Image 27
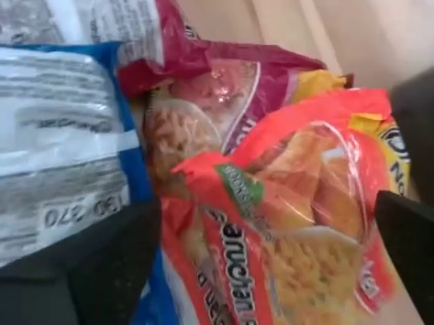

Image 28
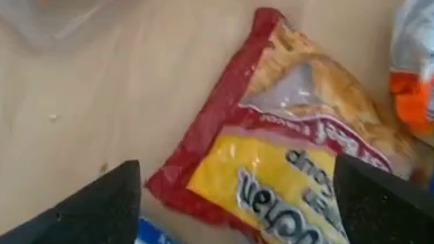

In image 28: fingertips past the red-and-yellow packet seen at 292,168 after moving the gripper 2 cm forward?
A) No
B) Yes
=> A
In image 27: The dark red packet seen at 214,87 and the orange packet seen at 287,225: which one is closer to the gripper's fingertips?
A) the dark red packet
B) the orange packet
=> B
